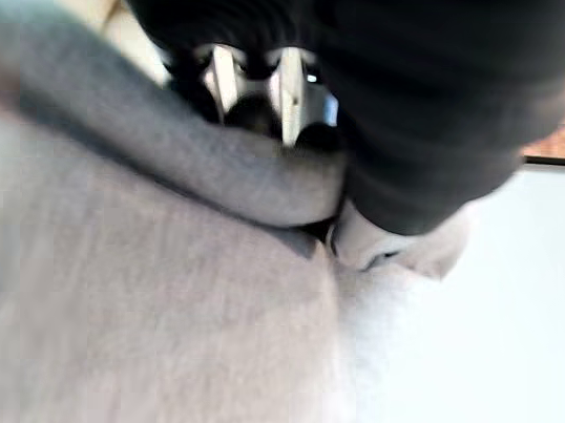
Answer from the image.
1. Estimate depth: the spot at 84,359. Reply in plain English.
The camera is 9.1cm from the spot at 84,359.
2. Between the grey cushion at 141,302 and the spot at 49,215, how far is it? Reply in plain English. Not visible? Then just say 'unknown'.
Roughly 4.9cm in a straight line.
